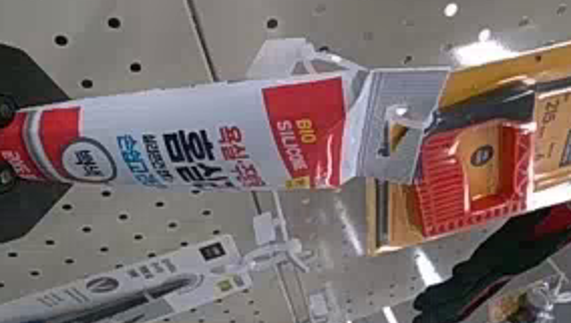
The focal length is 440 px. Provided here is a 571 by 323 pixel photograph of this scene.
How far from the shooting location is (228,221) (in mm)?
365

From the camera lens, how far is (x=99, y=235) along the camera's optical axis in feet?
1.07

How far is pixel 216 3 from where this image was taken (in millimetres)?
230

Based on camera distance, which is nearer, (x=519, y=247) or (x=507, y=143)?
(x=507, y=143)

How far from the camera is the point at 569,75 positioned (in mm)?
246

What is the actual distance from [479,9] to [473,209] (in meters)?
0.13

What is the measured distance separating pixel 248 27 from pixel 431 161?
12.9 centimetres

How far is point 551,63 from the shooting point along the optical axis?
0.24m

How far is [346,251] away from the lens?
1.509 feet

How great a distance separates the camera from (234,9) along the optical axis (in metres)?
0.23

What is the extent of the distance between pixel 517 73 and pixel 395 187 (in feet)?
0.30

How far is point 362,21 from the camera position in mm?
267

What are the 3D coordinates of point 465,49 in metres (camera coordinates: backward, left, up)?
(-0.311, -0.125, 0.079)

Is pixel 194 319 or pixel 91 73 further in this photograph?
pixel 194 319

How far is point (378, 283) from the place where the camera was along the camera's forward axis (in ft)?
1.78

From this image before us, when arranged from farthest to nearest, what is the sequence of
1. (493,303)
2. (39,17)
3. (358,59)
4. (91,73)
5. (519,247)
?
1. (493,303)
2. (519,247)
3. (358,59)
4. (91,73)
5. (39,17)

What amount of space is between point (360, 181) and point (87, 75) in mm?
236

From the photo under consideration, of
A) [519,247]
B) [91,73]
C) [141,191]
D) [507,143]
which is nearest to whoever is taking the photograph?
[91,73]

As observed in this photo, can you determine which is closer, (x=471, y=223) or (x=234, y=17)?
(x=234, y=17)

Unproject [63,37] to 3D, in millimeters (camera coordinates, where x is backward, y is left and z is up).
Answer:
(-216, 115, 65)

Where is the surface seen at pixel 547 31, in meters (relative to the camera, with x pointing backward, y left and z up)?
(-0.325, -0.189, 0.095)

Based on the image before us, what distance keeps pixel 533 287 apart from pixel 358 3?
1.467 feet

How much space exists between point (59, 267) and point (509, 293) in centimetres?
49.0
